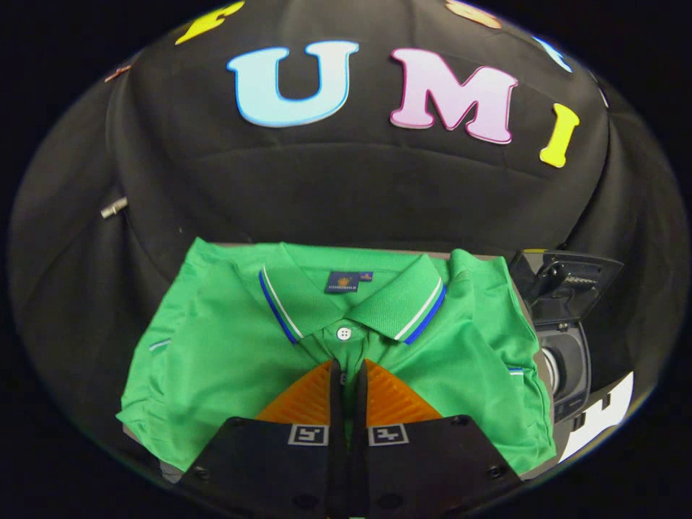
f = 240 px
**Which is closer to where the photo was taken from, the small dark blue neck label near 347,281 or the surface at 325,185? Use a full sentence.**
Of the small dark blue neck label near 347,281 and the surface at 325,185, the lower depth value goes to the small dark blue neck label near 347,281.

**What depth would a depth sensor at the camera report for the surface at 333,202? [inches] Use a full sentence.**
The estimated depth of the surface at 333,202 from the camera is 25.3 in.

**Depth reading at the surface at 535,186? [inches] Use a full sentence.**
From the viewpoint of this photo, the surface at 535,186 is 21.7 in away.

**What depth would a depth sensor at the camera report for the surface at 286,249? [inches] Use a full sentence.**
The surface at 286,249 lies at roughly 9.8 in from the camera.

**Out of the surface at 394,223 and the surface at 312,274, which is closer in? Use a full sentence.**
Of the surface at 394,223 and the surface at 312,274, the shallower in depth is the surface at 312,274.

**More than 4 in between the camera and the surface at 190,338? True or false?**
True

